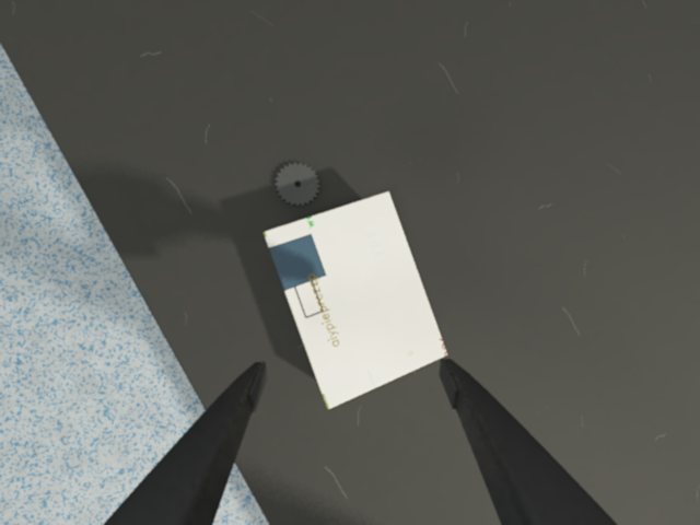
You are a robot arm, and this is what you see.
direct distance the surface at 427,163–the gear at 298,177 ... 14 centimetres
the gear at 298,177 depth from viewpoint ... 29 centimetres
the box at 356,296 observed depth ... 24 centimetres
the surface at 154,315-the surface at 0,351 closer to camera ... the surface at 154,315
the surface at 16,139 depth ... 81 centimetres
